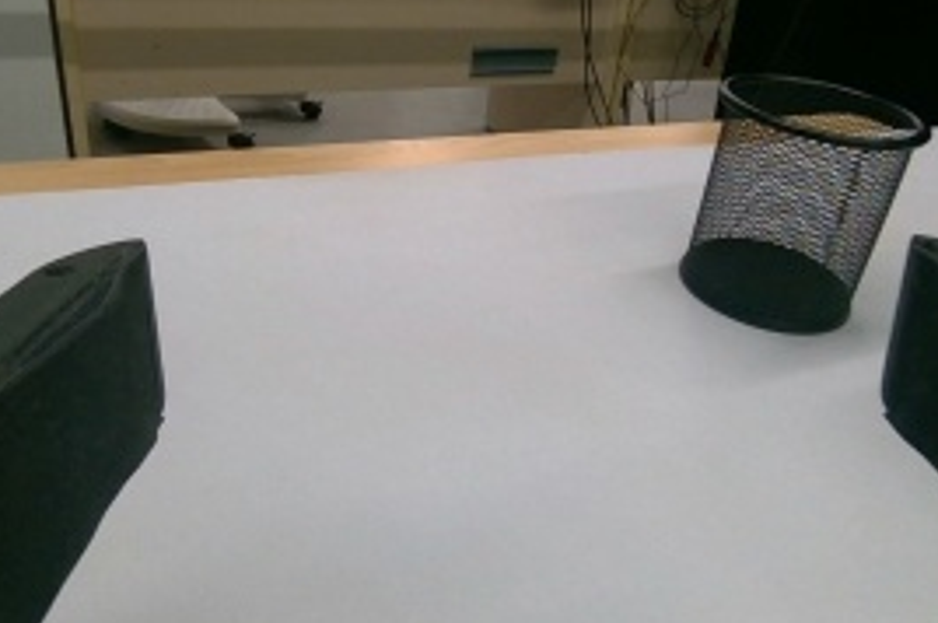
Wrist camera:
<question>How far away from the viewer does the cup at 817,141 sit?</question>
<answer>30.8 centimetres</answer>
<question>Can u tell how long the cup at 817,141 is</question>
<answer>12.4 centimetres</answer>
